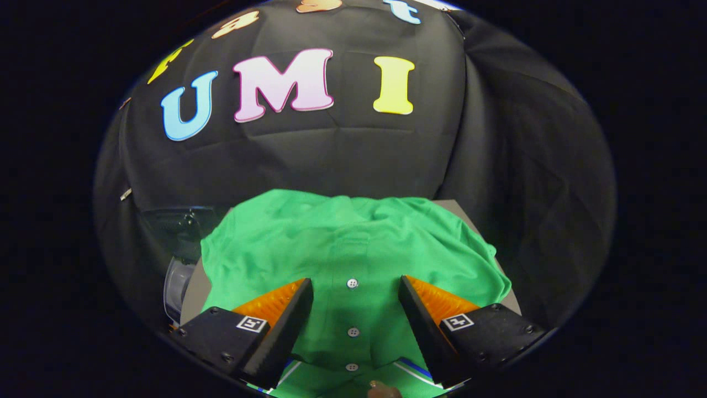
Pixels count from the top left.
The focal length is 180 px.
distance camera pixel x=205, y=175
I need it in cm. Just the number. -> 53.2
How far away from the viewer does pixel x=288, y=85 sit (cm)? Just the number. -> 43.6
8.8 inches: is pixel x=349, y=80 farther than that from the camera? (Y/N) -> Y
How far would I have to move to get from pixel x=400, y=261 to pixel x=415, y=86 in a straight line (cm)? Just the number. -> 69.9
